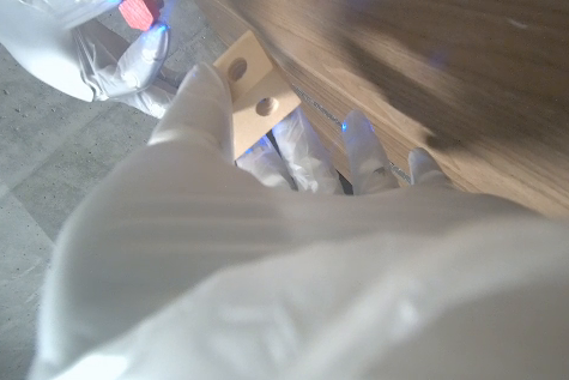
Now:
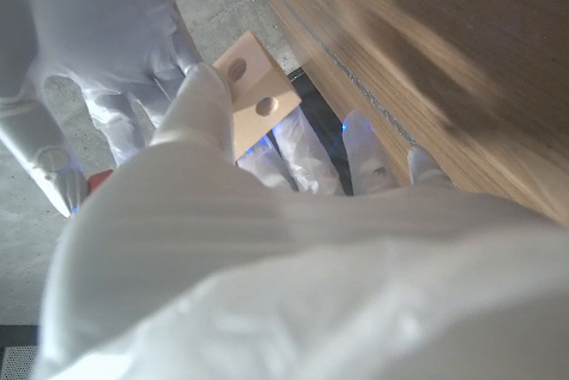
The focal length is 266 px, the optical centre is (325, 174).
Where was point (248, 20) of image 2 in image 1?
[202, 55]
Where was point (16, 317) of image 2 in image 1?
out of view
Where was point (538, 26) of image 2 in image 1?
[342, 15]
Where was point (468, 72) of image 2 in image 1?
[334, 52]
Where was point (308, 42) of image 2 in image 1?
hidden
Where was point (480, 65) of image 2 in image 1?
[336, 45]
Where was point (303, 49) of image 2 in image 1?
hidden
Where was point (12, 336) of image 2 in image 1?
out of view
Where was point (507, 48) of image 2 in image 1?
[339, 31]
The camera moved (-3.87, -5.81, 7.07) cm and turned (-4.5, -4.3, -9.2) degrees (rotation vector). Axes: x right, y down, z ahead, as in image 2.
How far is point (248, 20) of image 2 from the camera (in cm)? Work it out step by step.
Match in image 1: (202, 55)
Lens distortion: small, but non-square pixels can throw off triangulation
Depth ≈ 75.1 cm
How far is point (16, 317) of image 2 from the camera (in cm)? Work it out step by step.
Match in image 1: out of view, so can't triangulate
Depth ≈ 112.0 cm
